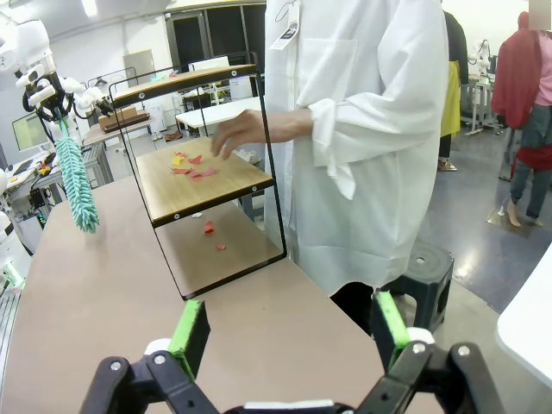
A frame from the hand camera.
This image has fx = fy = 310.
**Question:** Which one's nearer, pixel (454, 164) or the white coat at (363, 129)? Tell me briefly.
**Answer:** Looks like the white coat at (363, 129).

**Question:** Not the pixel distance, the real one: how far is pixel (489, 53) from the black stool at (426, 275), in centimeters? Tell me briefly.
**Answer:** Somewhere around 386 cm.

**Question:** Please tell me the depth of the black stool at (426, 275) as seen from the camera. Report lengths in centimeters. Tell me briefly.
**Answer:** 105 cm or so.

